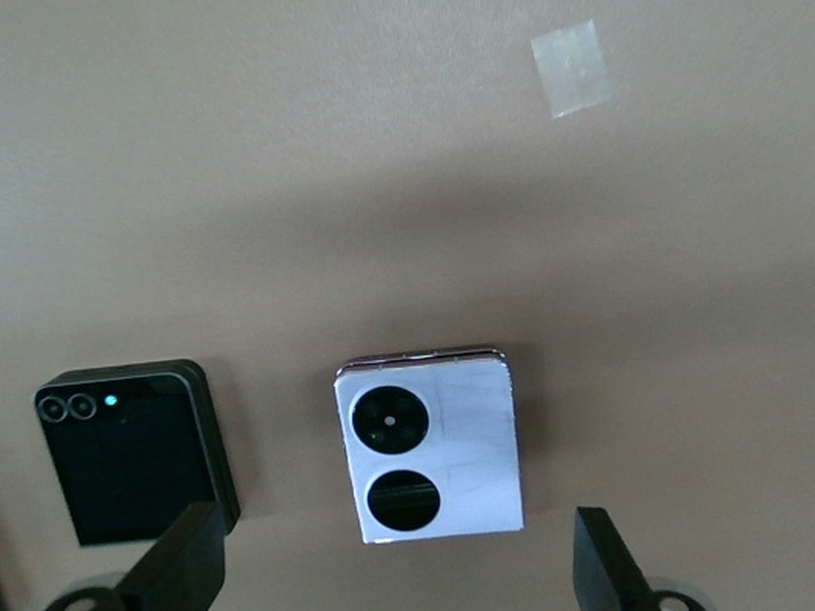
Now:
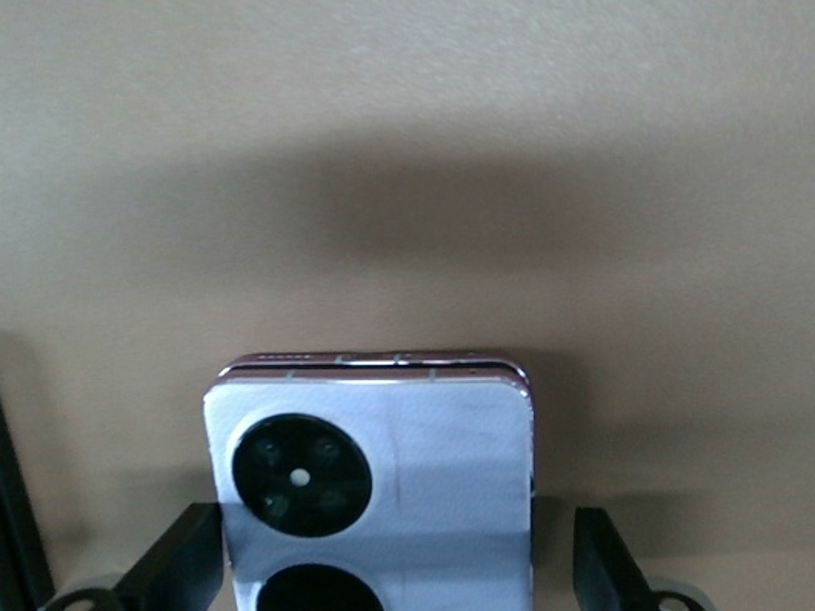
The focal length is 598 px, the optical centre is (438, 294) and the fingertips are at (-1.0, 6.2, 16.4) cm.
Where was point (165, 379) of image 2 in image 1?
[306, 376]
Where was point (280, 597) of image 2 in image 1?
[380, 492]
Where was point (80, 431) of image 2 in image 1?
[256, 412]
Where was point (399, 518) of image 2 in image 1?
[444, 438]
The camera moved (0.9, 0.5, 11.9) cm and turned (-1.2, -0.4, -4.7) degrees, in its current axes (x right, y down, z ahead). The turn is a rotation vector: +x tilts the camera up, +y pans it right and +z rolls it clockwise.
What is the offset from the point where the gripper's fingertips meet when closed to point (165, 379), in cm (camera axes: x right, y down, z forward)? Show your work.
Match in image 1: (306, 376)
Lens distortion: small
With the camera's turn undone = (306, 376) rotated by (1.2, 0.4, 4.7) degrees = (305, 352)
Parallax in x = 305 - 165 = 140 px
Pixels from centre = 305 - 438 = -133 px
Depth = (focal length × move right - pixels from centre × move ahead) / parallax = (598 × 0.9 - (-133) × 11.9) / 140 = (538.2 - (-1582.7)) / 140 = 2120.9 / 140 = 15.1 cm
Right of the camera = (x - centre x) × depth / focal length = (165 - 438) × 15.1 / 598 = -6.9 cm
Down from the camera = (y - centre y) × depth / focal length = (379 - 294) × 15.1 / 598 = 2.1 cm
From the fingertips = (right, down, depth) - fingertips = (-6.9, 2.1, 15.1) - (-1.0, 6.2, 16.4) = (-5.9, -4.1, -1.3) cm
Is that point where the fingertips would close? no
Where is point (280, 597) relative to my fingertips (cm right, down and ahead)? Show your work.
Match in image 1: (380, 492)
Lens distortion: small
With the camera's turn undone = (380, 492) rotated by (1.2, 0.4, 4.7) degrees = (369, 473)
Parallax in y = 473 - 597 = -124 px
Pixels from centre = 473 - 294 = 179 px
Depth = (focal length × move down - pixels from centre × move ahead) / parallax = (598 × 0.5 - 179 × 11.9) / (-124) = (299 - 2130.1) / (-124) = -1831.1 / (-124) = 14.8 cm
Right of the camera = (x - centre x) × depth / focal length = (280 - 438) × 14.8 / 598 = -3.9 cm
Down from the camera = (y - centre y) × depth / focal length = (597 - 294) × 14.8 / 598 = 7.5 cm
From the fingertips = (right, down, depth) - fingertips = (-3.9, 7.5, 14.8) - (-1.0, 6.2, 16.4) = (-2.9, 1.3, -1.6) cm
Is that point where the fingertips would close? maybe
